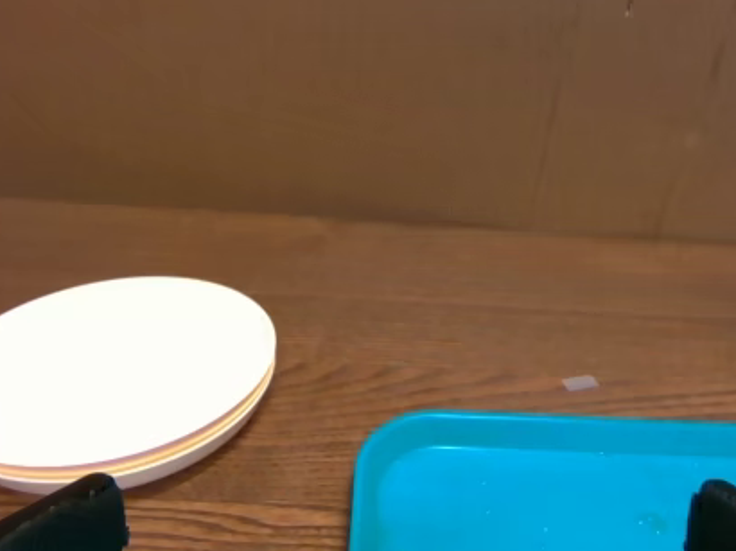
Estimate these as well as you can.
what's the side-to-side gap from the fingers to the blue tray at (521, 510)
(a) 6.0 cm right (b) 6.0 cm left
(a) 6.0 cm right
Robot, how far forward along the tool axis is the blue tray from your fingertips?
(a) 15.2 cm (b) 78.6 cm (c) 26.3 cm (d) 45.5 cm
(a) 15.2 cm
